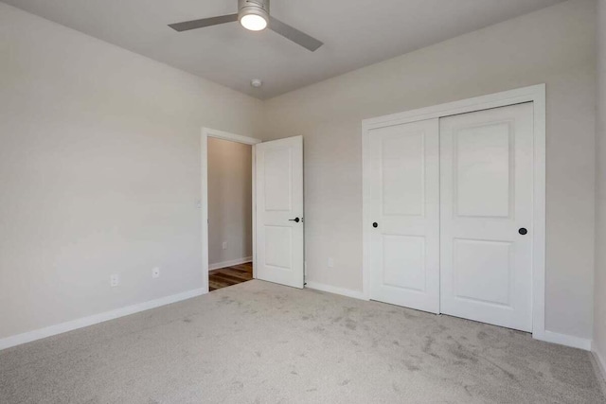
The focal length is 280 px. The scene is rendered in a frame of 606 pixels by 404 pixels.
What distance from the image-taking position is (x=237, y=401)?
1.62 metres

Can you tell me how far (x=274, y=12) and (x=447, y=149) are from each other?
2022mm

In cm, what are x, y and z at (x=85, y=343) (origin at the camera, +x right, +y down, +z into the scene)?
(-175, 115, 229)

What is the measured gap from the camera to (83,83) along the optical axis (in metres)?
2.65

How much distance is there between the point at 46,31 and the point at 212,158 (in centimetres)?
270

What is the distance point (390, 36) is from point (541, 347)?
2.92m

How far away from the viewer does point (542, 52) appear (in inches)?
91.4

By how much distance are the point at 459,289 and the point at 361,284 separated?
104 cm

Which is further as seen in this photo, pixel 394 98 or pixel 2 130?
pixel 394 98

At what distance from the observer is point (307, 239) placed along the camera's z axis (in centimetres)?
384

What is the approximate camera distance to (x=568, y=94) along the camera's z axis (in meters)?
2.21

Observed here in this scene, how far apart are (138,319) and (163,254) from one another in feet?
2.34

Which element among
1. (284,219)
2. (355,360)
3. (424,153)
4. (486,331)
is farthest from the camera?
(284,219)

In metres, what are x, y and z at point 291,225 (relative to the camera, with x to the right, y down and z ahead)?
(-0.16, 0.32, 3.85)

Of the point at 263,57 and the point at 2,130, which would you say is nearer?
the point at 2,130

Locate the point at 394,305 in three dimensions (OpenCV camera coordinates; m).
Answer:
(1.01, 1.14, 3.12)

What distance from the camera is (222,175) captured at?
16.7 feet

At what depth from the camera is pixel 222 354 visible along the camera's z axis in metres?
2.12

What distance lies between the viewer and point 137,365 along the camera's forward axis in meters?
1.98

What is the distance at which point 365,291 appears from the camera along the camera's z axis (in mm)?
3318

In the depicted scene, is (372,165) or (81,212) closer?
(81,212)

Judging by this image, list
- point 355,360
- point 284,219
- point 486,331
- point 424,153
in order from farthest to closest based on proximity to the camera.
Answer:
1. point 284,219
2. point 424,153
3. point 486,331
4. point 355,360

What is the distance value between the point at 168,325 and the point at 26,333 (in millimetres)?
1066
